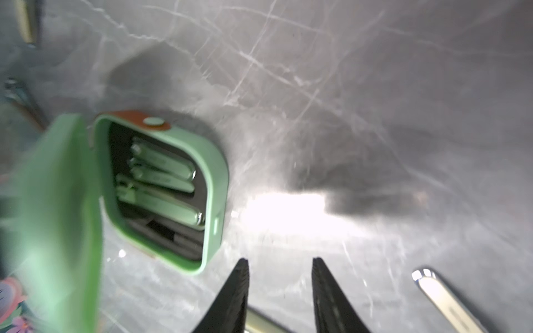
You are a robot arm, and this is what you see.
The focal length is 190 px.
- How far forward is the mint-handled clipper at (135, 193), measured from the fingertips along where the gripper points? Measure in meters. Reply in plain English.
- Ignoring sideways offset, the mint-handled clipper at (135, 193) is ahead of the fingertips along the tool axis by 0.060 m.
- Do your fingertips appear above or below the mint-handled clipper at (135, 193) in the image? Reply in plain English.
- The fingertips appear below the mint-handled clipper at (135, 193) in the image.
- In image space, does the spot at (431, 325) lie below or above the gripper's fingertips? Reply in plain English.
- In the frame, the spot at (431, 325) is below the gripper's fingertips.
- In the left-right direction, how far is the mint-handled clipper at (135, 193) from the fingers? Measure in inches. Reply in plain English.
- Centering the tool tip on the mint-handled clipper at (135, 193) calls for a sideways translation of 4.3 in left.
